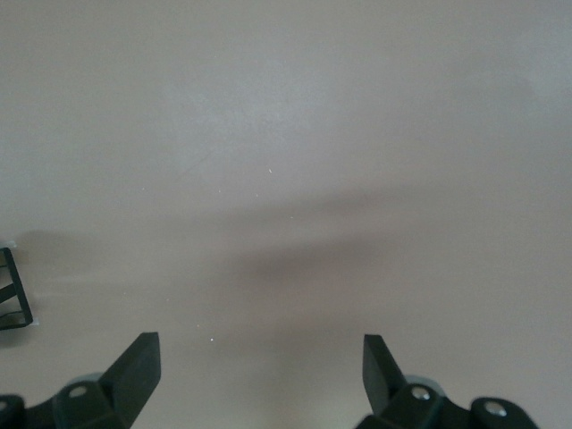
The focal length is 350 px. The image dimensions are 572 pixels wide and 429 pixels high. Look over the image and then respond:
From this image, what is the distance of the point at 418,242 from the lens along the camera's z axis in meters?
0.560

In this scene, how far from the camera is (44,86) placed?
49.9cm

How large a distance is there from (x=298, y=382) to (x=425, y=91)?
0.521 meters

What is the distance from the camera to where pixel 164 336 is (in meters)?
0.578

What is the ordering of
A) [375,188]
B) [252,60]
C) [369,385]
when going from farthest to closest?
[375,188] → [252,60] → [369,385]

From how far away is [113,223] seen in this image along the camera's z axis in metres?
0.540

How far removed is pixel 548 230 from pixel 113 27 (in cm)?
74.0

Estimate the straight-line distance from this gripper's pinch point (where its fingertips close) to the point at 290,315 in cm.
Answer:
42.7

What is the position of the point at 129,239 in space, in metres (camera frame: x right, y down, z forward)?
(-0.252, 0.037, 0.546)

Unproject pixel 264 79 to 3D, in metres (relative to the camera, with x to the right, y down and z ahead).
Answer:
(-0.034, -0.200, 0.507)

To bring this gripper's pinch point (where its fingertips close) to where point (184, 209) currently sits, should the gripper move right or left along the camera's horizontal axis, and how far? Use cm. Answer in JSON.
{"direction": "left", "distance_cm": 15.1}

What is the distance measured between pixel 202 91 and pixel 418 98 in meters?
0.323

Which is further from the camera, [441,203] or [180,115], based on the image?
[441,203]

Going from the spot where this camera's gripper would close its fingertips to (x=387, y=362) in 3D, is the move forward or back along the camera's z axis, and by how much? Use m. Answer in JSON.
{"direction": "back", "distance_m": 0.041}

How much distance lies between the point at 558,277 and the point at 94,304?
0.776m

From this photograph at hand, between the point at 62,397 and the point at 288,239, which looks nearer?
the point at 62,397

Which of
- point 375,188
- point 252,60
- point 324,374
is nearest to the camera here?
point 252,60

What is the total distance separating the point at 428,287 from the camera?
575 mm

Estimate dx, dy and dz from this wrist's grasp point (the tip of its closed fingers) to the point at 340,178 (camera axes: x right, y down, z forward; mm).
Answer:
(93, -118, 373)

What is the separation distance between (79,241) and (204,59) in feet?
1.124

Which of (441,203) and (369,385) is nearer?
(369,385)

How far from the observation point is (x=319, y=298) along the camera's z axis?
573mm

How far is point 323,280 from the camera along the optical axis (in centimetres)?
56.7

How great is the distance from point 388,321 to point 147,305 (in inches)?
15.83

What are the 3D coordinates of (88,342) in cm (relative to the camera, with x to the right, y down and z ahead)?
(-33.7, 21.3, 57.6)

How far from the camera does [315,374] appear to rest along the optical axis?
0.599m

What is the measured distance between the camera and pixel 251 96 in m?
0.511
